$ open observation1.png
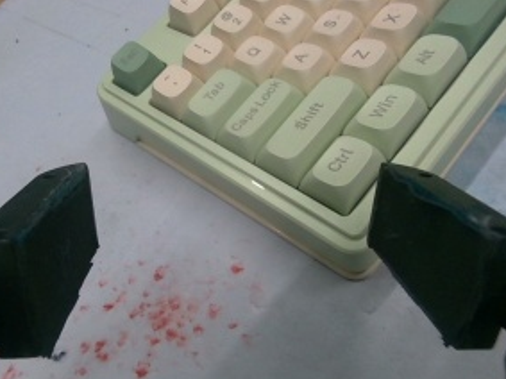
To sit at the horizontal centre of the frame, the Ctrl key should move left.
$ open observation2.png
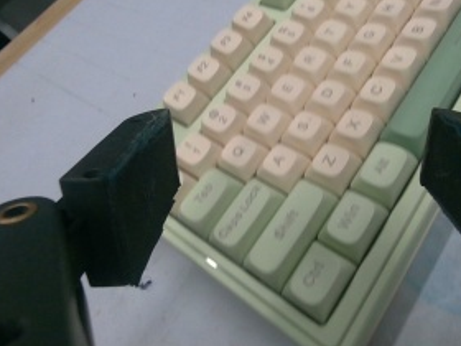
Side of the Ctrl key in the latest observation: right.
